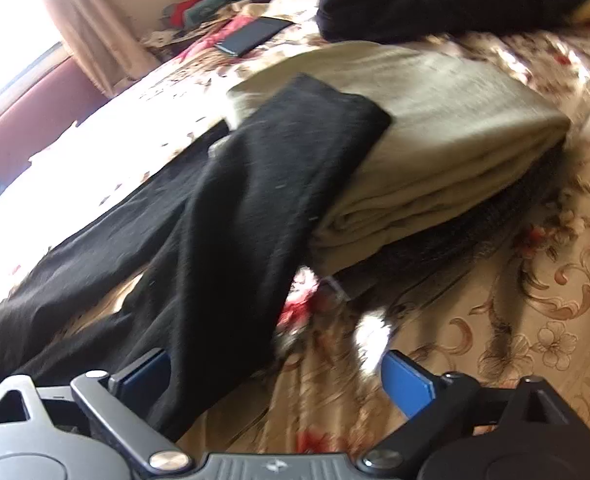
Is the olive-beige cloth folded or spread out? It is folded.
Report the depth value at the floral beige cover @ column 525, row 311. I'd say 15.9 cm.
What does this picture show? A gripper is in front of a shiny floral bedspread with dark and olive-beige fabric items lying on it.
distance camera the folded olive blanket @ column 442, row 135 17.7 cm or so.
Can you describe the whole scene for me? A glossy golden-beige cover with a floral pattern is spread out, with a black garment draped across it beside a folded olive-beige cloth. A flat dark object that looks like a phone lies farther back, near a curtain and a bright area at the upper left. The gripper's dark jaws with blue pads are visible along the bottom edge.
